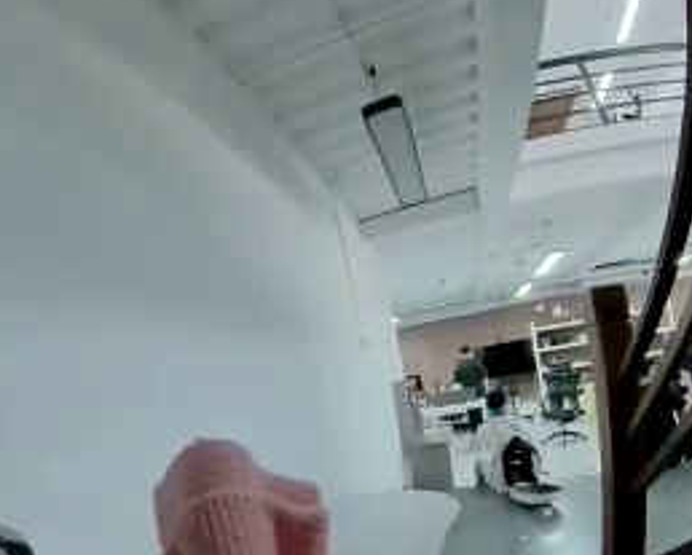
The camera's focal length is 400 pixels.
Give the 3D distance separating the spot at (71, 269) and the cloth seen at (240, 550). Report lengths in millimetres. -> 771 mm
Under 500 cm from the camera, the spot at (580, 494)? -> yes
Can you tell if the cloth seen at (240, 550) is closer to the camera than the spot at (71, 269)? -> yes
